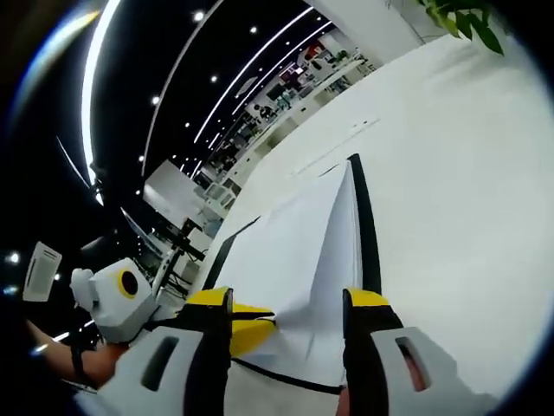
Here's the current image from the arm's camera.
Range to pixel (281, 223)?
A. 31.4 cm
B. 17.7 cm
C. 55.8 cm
A

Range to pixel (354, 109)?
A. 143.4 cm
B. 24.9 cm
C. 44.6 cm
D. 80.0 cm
C

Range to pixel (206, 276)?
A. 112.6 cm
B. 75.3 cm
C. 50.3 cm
C

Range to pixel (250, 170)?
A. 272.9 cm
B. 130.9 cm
A

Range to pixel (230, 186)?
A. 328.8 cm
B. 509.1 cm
A

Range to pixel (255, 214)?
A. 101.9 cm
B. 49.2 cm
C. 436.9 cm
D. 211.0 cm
B

